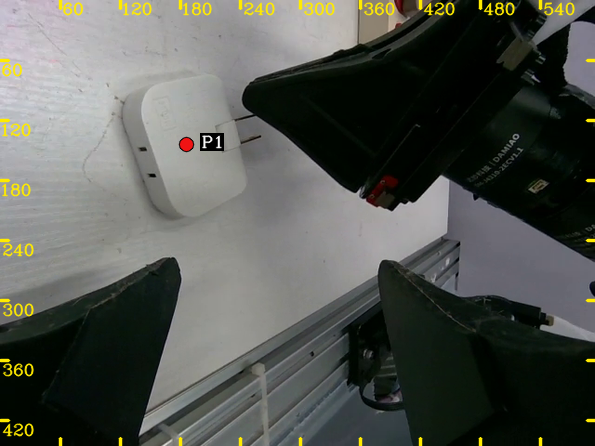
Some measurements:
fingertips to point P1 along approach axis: 60 mm
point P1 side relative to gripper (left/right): left
